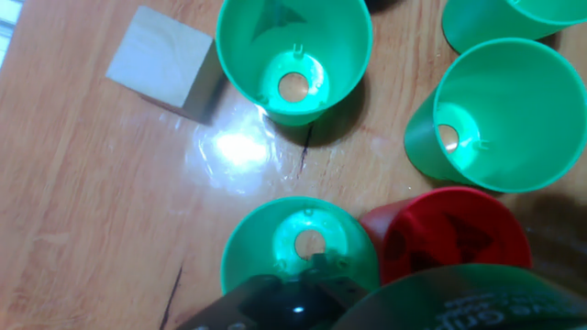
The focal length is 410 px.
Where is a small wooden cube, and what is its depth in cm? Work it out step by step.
Location: (166, 64)
Edge pixels: (121, 41), (216, 85)
Size in the image = sqrt((216 - 121)^2 + (85 - 41)^2) = 105 px
Actual size ≈ 6.3 cm
Depth = focal length * actual size / size in the image = 410 * 6.3 / 105 = 24.6 cm
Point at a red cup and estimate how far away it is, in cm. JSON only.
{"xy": [449, 227], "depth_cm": 25.6}
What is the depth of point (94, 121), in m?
0.294
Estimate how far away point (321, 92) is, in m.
0.293
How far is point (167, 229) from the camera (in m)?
0.292
